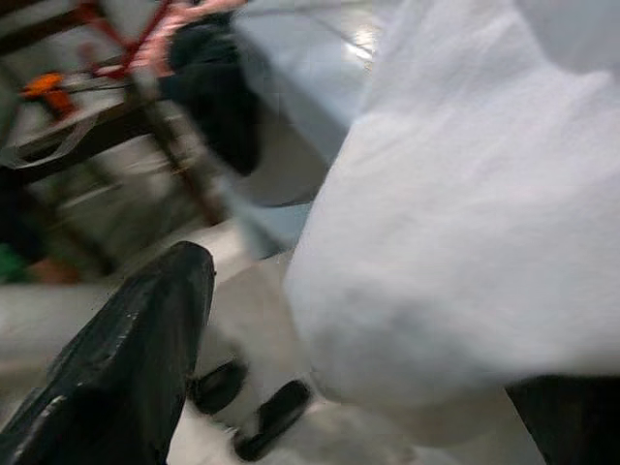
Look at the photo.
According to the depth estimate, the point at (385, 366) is 2.7 inches from the camera.
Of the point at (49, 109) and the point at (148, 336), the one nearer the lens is the point at (148, 336).
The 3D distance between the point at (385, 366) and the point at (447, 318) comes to 0.6 inches.
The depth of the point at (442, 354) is 2.4 inches.
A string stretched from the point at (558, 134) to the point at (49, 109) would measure 45.4 inches.
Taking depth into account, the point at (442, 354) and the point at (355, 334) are 0.6 inches apart.
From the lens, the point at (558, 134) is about 2.7 inches away.
